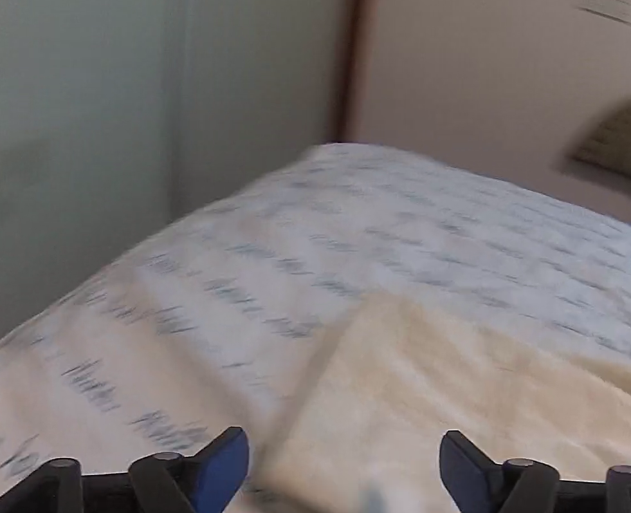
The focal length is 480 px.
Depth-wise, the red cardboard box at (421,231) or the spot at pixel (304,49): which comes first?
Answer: can't see any red cardboard box
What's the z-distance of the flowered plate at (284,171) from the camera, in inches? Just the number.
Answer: not found
